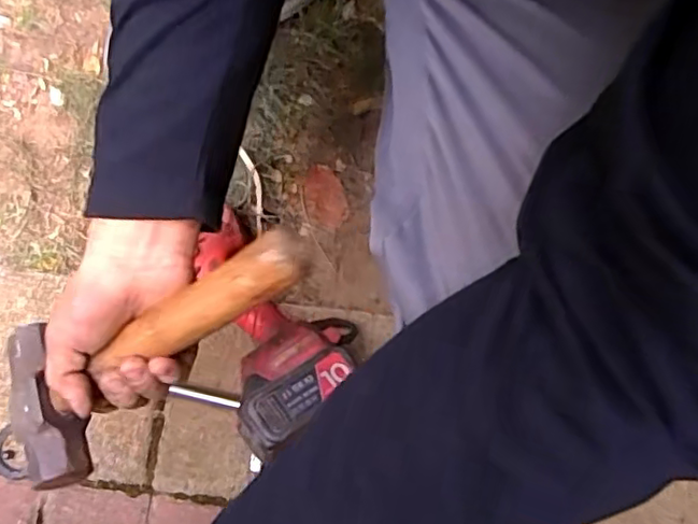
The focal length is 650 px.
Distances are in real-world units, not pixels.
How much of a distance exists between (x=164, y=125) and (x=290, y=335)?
0.816 ft

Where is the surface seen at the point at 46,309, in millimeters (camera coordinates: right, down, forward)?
(-306, 47, 627)

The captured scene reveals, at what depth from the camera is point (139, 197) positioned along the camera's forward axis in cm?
37.6

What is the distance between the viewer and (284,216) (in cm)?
70.3

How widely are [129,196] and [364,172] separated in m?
0.381

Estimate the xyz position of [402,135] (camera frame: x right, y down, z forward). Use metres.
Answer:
(0.032, -0.079, 0.426)

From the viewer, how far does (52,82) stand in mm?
716

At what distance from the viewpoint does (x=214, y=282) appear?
35.5 cm

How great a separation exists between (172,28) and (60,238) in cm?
36.4

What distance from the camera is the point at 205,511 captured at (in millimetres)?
585

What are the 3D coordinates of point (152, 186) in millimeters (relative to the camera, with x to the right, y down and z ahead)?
(-116, -44, 377)

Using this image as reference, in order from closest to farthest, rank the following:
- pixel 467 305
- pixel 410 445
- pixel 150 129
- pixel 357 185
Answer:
pixel 410 445 → pixel 467 305 → pixel 150 129 → pixel 357 185

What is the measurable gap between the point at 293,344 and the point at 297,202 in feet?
0.648

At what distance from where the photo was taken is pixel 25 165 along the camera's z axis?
0.672 m

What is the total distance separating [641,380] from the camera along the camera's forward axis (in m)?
0.216

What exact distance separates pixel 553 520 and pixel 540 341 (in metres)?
0.066

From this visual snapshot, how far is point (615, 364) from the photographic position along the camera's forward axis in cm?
21.9

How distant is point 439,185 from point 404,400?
151mm

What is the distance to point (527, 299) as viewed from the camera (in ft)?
0.813

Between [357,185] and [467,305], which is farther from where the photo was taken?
[357,185]

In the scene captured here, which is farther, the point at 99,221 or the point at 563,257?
the point at 99,221

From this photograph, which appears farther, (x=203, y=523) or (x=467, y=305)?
(x=203, y=523)

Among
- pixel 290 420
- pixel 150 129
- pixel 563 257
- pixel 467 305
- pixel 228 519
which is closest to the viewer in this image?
pixel 563 257
